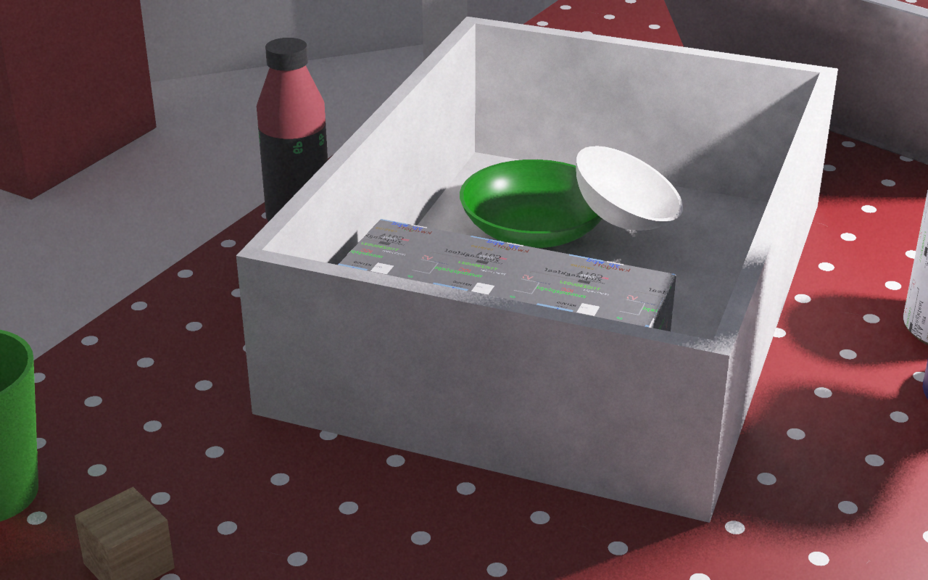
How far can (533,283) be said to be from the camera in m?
0.940

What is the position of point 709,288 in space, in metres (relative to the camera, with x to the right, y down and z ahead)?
(0.179, -0.001, 1.060)

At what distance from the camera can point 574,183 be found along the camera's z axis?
1.154 meters

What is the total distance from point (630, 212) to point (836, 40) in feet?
0.813

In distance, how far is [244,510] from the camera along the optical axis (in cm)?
86.2

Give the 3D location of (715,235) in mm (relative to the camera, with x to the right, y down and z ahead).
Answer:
(195, -42, 1124)

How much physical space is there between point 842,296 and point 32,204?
221.1cm

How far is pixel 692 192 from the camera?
1.181m

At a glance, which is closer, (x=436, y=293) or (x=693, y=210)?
(x=436, y=293)

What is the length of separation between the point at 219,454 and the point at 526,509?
0.196 metres

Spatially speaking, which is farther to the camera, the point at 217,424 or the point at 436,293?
the point at 217,424

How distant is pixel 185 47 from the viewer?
3.411 m

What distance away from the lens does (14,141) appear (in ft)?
9.460

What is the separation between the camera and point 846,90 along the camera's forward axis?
1.206 metres

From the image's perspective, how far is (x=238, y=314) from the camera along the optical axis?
1038mm

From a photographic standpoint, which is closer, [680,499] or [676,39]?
[680,499]

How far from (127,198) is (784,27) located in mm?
2011

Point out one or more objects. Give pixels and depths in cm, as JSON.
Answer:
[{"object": "cube", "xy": [125, 539], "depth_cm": 78.8}]
